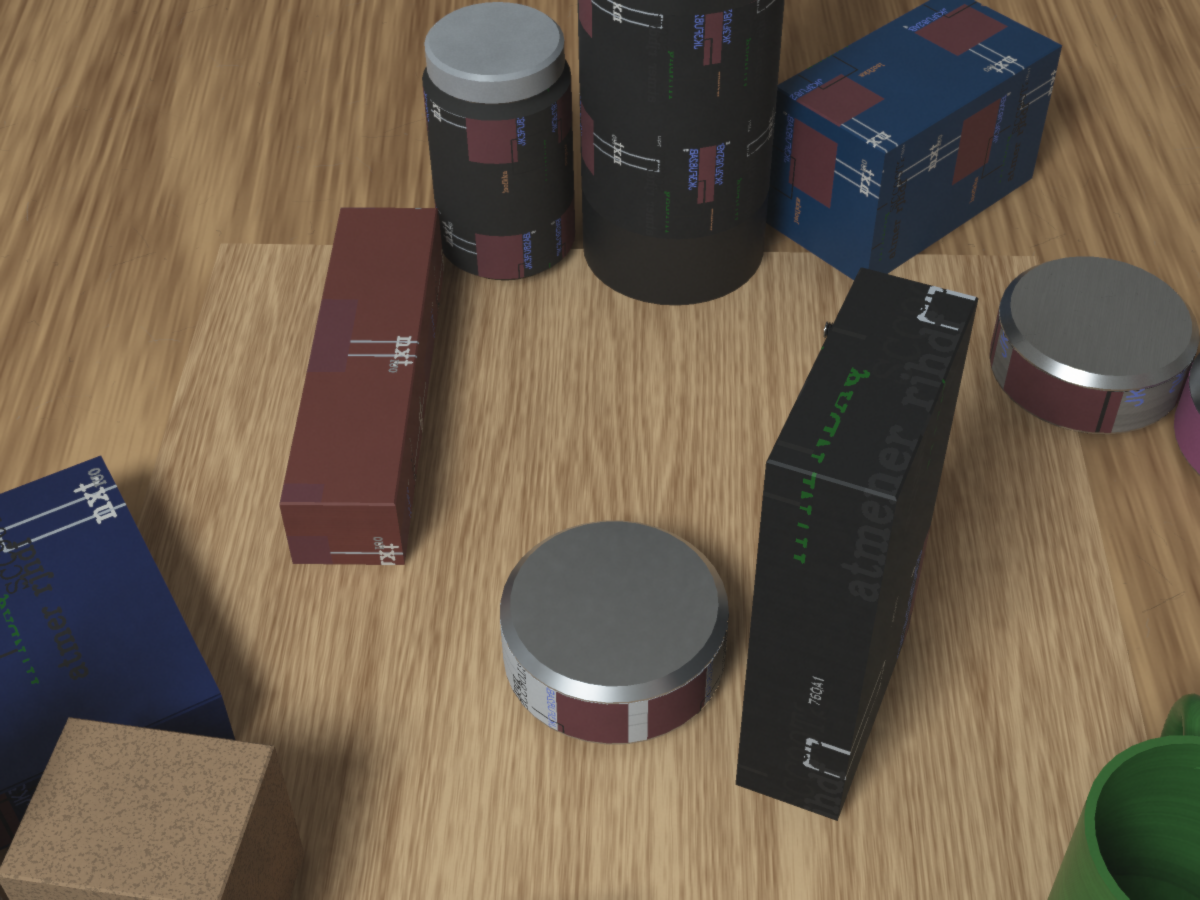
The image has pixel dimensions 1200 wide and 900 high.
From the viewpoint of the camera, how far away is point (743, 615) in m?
0.648

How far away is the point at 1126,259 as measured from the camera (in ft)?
2.609

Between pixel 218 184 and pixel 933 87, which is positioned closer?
pixel 933 87

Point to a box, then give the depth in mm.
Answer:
[908,133], 730 mm

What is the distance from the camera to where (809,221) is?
0.785 meters

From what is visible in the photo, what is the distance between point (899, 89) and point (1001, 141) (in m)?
0.068

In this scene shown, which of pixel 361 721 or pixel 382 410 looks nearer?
pixel 361 721

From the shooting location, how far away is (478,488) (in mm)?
695

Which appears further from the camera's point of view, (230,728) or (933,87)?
(933,87)

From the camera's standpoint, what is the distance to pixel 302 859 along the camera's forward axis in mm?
575

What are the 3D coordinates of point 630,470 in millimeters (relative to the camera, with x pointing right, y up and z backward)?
(13, -9, -701)

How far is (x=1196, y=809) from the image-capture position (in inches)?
20.84

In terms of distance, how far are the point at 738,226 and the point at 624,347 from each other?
0.076m

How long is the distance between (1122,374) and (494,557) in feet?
0.893

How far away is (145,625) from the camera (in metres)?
0.608

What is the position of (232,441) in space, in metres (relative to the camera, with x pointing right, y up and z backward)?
(-0.159, 0.004, -0.715)

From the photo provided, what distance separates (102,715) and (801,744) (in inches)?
9.64

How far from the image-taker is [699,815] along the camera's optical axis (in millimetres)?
587
